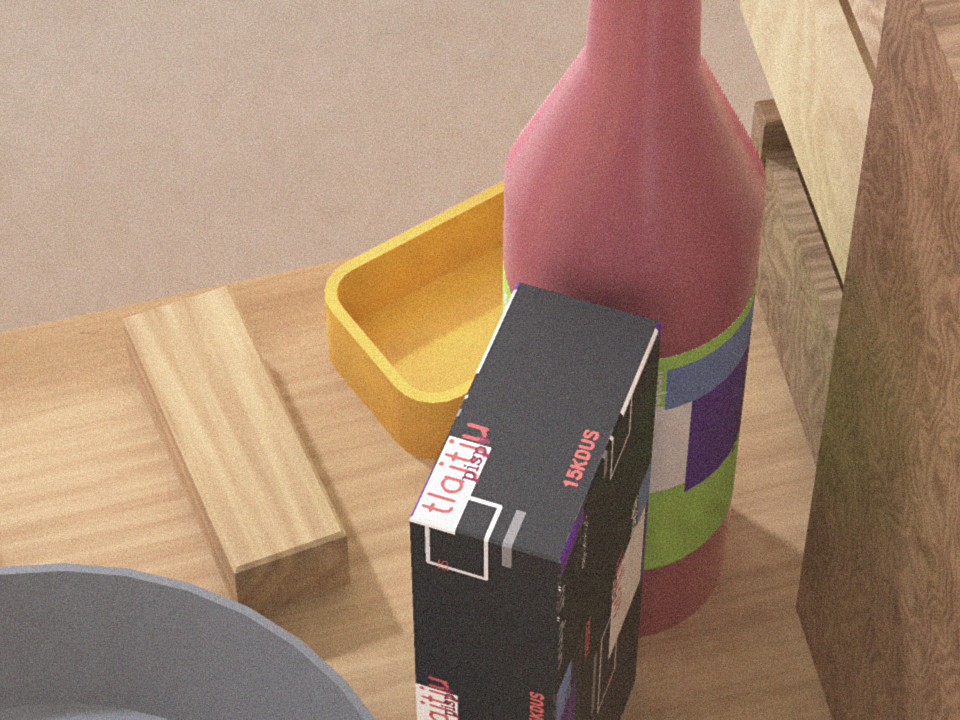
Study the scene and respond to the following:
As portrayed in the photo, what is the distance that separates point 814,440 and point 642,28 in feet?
0.843

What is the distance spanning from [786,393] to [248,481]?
0.647 ft

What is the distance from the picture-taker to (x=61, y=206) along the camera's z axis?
1.261 meters

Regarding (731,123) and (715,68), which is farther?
(715,68)

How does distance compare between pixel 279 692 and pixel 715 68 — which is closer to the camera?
pixel 279 692

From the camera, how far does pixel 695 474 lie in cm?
91.1

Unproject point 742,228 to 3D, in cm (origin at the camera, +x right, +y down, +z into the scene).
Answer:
(7.5, -3.7, 83.4)

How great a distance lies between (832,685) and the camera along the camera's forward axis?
946 mm

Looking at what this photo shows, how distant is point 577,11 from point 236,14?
152 millimetres

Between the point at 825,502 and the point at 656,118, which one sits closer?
the point at 656,118

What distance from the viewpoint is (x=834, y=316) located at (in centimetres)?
95.4

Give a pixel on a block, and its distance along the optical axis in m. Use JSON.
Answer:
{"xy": [237, 452], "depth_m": 0.982}

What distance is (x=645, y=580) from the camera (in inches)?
37.28

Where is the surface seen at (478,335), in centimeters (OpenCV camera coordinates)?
(-0.1, -0.9, 104.9)

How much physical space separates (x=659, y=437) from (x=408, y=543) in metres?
0.141

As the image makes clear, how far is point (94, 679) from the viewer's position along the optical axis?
0.950 meters

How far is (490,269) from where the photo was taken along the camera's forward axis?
106.8cm

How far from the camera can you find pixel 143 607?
3.076 feet
